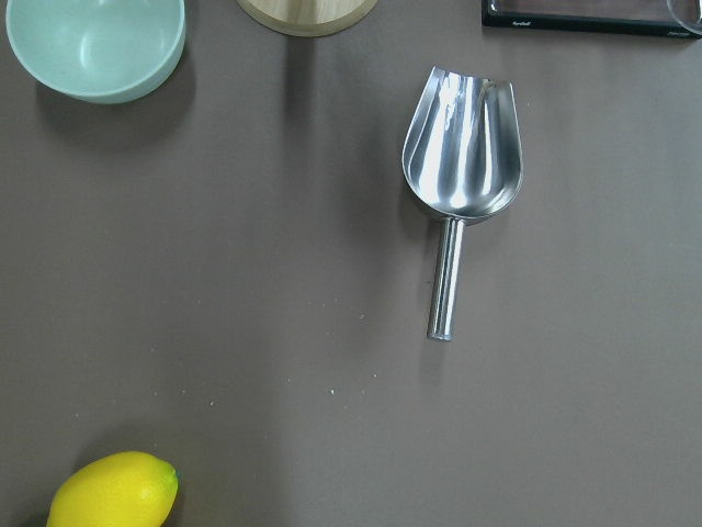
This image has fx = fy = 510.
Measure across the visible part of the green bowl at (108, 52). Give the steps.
Physical size ~ 12.3 cm
Opposite edges: (13, 51), (181, 51)
Size in the image = 181 - 13 = 168 px
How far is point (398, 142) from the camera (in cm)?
44.5
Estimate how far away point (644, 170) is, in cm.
45.2
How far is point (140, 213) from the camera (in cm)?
42.6
